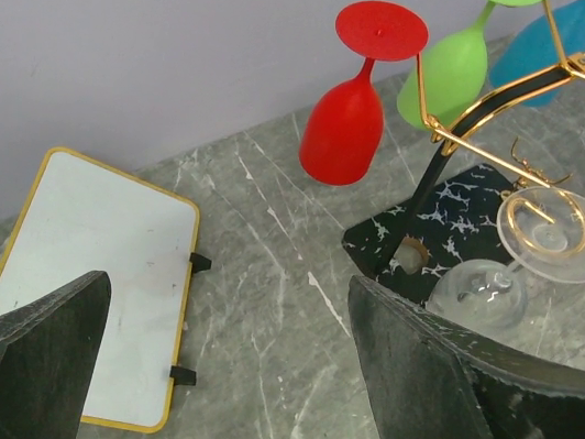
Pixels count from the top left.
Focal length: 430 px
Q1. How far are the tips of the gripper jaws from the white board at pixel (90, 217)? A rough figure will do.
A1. about 16 inches

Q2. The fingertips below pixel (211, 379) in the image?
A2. no

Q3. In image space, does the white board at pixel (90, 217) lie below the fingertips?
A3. no

